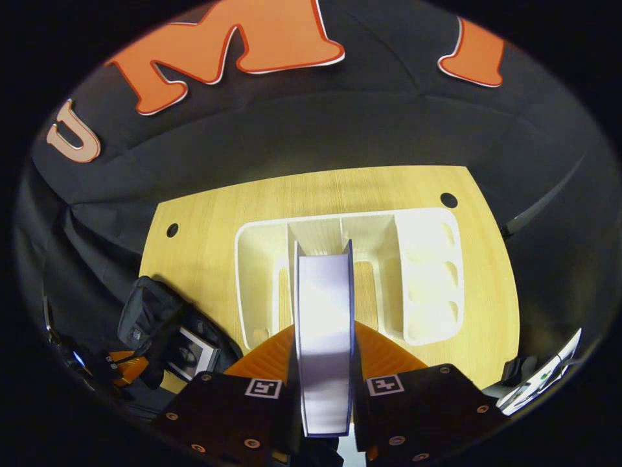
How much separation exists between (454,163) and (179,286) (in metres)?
0.896

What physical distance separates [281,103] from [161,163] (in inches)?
14.52

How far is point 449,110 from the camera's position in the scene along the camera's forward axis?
265mm

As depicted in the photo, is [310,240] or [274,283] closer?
[310,240]

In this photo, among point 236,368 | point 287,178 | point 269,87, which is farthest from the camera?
point 287,178

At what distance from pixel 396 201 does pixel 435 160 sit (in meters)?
0.188

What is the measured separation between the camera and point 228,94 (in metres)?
0.253

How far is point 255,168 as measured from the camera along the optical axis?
525 millimetres

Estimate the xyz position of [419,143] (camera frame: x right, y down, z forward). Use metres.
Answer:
(0.251, -0.241, 0.394)

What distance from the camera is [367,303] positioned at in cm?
40.5

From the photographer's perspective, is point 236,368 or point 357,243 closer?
point 236,368

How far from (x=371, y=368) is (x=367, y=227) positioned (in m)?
0.270

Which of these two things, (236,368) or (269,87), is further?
(269,87)

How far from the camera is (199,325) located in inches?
15.90

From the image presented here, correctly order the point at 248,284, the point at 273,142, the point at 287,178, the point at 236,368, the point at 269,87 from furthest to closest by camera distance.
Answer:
1. the point at 287,178
2. the point at 273,142
3. the point at 248,284
4. the point at 269,87
5. the point at 236,368

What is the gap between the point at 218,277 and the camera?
482 mm

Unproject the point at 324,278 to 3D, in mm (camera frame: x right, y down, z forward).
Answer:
(9, 32, 127)

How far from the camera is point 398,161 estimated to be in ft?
1.597

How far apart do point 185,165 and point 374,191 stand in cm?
50.7

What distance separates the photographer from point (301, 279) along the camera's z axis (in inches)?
5.01

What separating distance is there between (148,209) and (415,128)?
993 millimetres

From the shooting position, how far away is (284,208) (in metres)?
0.538

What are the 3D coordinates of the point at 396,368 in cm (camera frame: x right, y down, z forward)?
(4.2, 7.5, 7.5)
